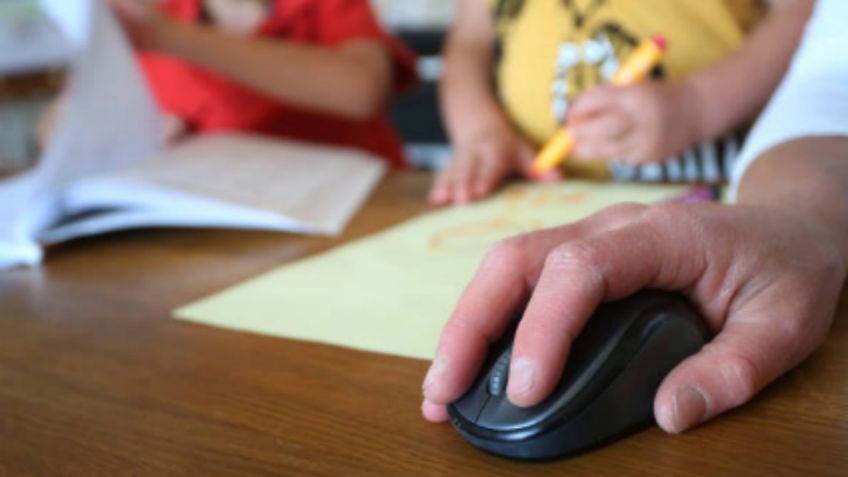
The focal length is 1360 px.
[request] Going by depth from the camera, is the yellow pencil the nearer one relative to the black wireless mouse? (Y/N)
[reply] N
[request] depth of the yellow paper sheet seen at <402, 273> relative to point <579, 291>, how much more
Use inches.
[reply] ~7.4 inches
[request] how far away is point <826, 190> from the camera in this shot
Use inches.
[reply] ~23.0 inches
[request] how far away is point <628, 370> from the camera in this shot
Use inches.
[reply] ~20.1 inches
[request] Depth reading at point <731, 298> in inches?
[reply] ~20.9 inches
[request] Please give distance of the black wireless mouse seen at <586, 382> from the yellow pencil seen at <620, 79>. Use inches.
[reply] ~13.6 inches
